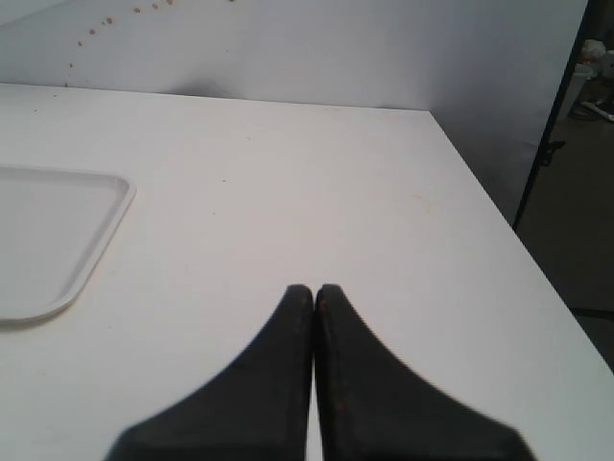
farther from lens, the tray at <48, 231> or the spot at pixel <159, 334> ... The tray at <48, 231>.
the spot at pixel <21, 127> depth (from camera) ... 577 millimetres.
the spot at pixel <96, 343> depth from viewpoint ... 314 millimetres.
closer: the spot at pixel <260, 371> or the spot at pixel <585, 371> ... The spot at pixel <260, 371>.
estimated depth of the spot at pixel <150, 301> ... 351 millimetres.
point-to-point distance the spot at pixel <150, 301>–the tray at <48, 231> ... 130 millimetres.
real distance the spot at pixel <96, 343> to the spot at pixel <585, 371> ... 332 millimetres.
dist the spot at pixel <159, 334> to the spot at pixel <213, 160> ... 265 millimetres.
